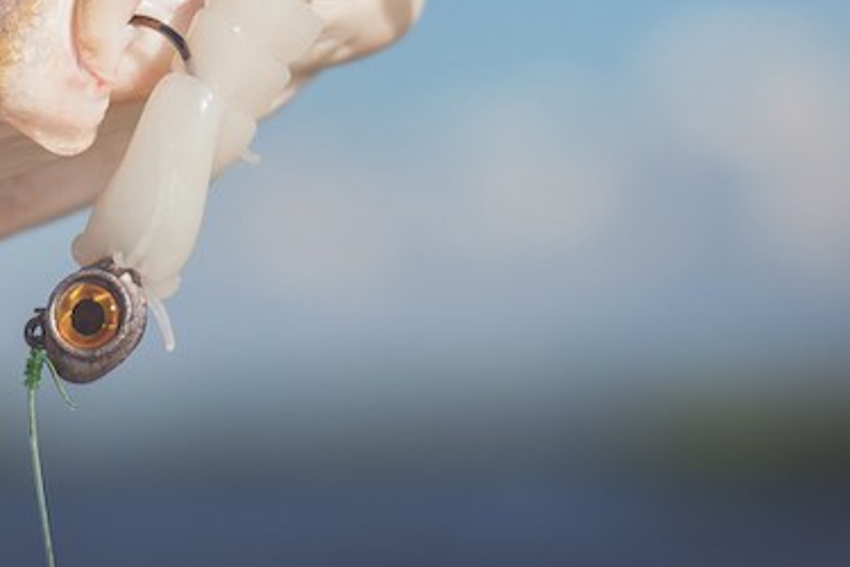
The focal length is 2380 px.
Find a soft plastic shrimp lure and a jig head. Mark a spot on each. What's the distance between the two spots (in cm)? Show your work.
Soft plastic shrimp lure: at (257, 69), depth ≈ 27.4 cm
Jig head: at (89, 323), depth ≈ 27.6 cm
Difference in the image plane ≈ 3.5 cm
Depth difference = 27.6 − 27.4 = 0.2 cm
Straight-line distance = √(difference in the image plane² + depth difference²) = √(3.5² + 0.2²) = 3.5 cm
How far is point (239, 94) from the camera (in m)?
0.273
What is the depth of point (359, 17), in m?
0.295
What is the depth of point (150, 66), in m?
0.278
